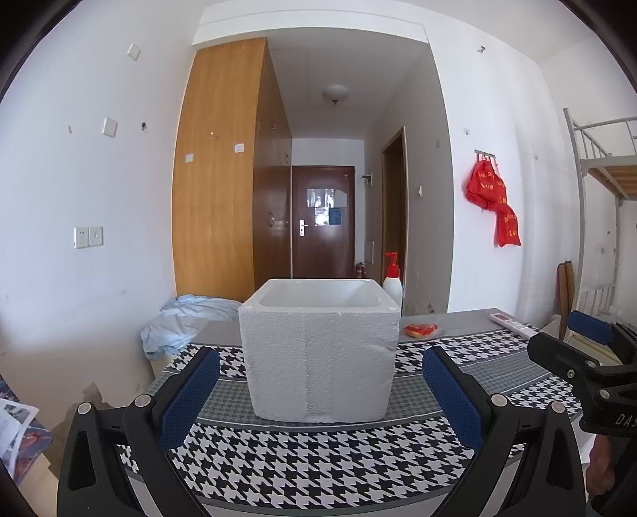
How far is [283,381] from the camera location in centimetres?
26.8

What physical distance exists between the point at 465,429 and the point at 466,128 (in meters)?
1.875

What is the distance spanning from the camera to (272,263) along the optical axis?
7.286ft

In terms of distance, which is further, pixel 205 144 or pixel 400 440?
pixel 205 144

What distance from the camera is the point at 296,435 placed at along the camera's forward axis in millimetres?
262

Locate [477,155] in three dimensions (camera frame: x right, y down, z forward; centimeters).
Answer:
(109.0, -84.1, 128.5)

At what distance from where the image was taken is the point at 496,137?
1252mm

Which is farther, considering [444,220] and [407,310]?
[407,310]

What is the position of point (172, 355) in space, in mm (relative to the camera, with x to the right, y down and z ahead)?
(-753, 398, 1035)

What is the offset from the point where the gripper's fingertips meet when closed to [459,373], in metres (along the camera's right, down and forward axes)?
(0.056, 0.004, -0.049)

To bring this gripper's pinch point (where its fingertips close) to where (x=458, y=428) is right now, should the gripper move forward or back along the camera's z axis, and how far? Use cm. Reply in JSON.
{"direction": "back", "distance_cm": 6.3}

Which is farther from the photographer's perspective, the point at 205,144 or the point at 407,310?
the point at 407,310

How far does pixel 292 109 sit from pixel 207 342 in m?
3.099

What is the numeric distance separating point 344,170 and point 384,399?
4.031 meters

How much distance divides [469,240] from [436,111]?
3.230 feet

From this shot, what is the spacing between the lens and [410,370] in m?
0.404

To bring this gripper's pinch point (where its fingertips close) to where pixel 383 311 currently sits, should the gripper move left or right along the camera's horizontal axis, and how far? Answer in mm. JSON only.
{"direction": "right", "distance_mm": 66}

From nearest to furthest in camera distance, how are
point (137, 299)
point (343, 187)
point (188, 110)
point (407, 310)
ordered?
point (137, 299)
point (188, 110)
point (407, 310)
point (343, 187)

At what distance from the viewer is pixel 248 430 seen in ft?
0.869

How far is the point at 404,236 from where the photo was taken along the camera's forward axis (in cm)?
235.1

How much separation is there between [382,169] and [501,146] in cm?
168.7

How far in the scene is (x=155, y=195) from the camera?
119.0 cm

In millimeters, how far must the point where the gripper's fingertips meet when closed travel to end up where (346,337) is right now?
131

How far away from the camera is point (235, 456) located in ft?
0.710

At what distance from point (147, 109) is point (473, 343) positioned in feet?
5.966

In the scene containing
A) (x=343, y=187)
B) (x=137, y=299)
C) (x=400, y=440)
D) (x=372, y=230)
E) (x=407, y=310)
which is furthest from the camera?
(x=343, y=187)

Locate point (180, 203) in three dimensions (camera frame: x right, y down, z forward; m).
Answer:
(-0.939, -0.496, 1.395)
